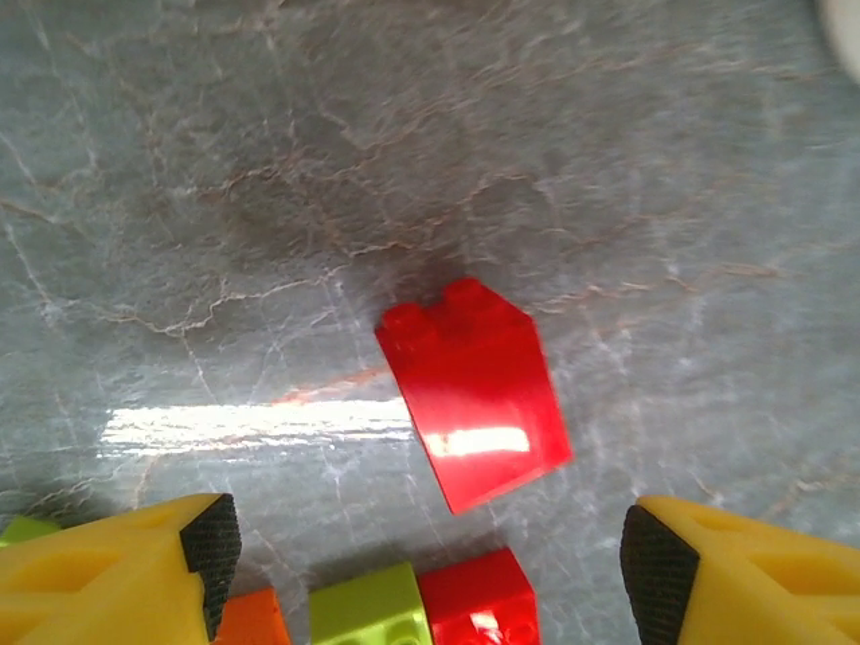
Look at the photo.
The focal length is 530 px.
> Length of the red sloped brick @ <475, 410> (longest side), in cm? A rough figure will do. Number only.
5
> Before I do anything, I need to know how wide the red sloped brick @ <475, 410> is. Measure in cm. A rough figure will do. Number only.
3
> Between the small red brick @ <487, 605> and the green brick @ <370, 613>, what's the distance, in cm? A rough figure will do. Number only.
3
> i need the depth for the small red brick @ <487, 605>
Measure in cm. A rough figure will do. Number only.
15
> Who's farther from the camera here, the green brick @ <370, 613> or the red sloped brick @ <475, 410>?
green brick
